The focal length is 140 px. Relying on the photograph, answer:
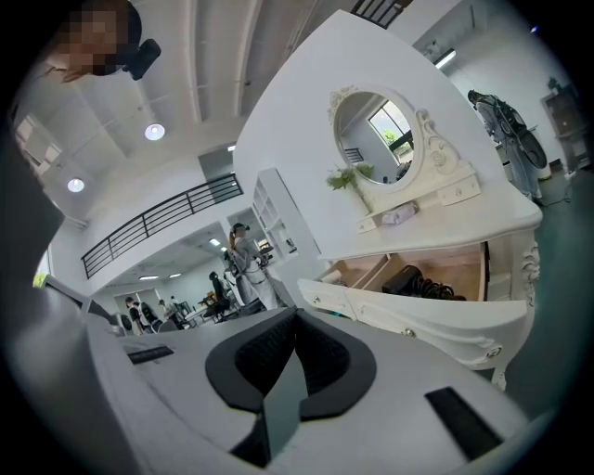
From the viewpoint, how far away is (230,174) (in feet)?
12.55

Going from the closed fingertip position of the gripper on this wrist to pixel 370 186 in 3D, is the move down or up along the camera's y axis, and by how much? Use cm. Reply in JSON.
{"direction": "up", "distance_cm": 36.1}

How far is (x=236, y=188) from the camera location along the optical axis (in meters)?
3.85

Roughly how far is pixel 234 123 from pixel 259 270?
5.36 metres

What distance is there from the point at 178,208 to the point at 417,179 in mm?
4640

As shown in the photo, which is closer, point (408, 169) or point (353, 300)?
point (353, 300)

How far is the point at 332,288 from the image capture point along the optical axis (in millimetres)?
451

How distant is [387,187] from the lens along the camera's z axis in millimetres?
681

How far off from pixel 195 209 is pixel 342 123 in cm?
402.4

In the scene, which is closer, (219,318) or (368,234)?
(368,234)

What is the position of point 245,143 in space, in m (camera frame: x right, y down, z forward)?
(-0.937, -1.677, 2.153)

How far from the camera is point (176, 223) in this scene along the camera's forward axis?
9.896ft

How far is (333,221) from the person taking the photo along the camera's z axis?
1.24 meters

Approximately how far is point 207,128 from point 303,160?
5092mm

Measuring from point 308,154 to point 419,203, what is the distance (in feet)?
3.02

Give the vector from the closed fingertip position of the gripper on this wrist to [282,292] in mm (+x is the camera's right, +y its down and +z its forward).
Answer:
(-192, 685, 1653)

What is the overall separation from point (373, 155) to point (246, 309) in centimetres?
286.1

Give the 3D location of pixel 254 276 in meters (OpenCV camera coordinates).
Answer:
(-0.578, 0.530, 1.802)

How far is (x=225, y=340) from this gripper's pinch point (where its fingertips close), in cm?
5.8

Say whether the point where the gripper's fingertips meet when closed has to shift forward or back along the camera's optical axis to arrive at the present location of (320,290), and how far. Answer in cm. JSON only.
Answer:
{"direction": "forward", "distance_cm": 40.4}

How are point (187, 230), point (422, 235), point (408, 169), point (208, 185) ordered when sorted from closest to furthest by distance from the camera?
1. point (422, 235)
2. point (408, 169)
3. point (187, 230)
4. point (208, 185)

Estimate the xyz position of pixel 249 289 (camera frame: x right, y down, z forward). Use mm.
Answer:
(-707, 777, 1906)

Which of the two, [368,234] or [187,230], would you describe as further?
[187,230]

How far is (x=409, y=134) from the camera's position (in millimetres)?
461

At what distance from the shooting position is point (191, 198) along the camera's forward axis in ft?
10.83

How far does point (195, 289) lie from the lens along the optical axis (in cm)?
494.4

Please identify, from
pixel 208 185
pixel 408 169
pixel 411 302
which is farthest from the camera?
pixel 208 185
